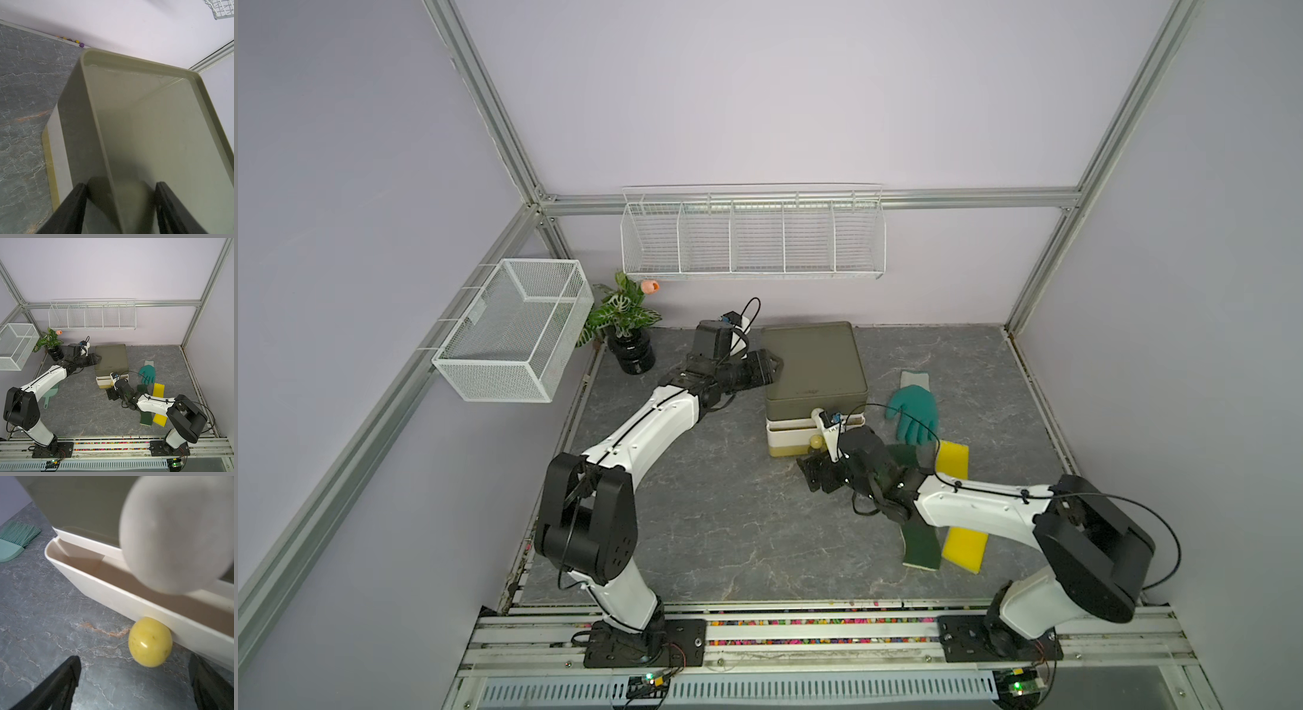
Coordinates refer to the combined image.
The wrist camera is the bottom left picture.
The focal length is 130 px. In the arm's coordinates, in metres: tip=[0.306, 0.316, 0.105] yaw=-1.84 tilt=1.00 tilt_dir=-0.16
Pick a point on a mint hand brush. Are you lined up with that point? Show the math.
Mint hand brush: at (3, 551)
Going straight down, the gripper lands at: (144, 668)
Error right in the image: about -0.347 m
Error up in the image: about 0.238 m
Image right, in the arm's axes = (cos(yaw), sin(yaw)) = (cos(-1.84), sin(-1.84)) = (-0.266, -0.964)
Image up, in the arm's axes = (-sin(yaw), cos(yaw)) = (0.964, -0.266)
Move = error right * image right + error up * image up = -0.347 * (-0.266, -0.964) + 0.238 * (0.964, -0.266) = (0.322, 0.271) m
Goal = tip + move = (0.306, 0.316) + (0.322, 0.271) = (0.628, 0.587) m
Distance to move = sqrt(0.322^2 + 0.271^2) = 0.421 m
Lined up (within 0.02 m)? 0.421 >= 0.02, so no
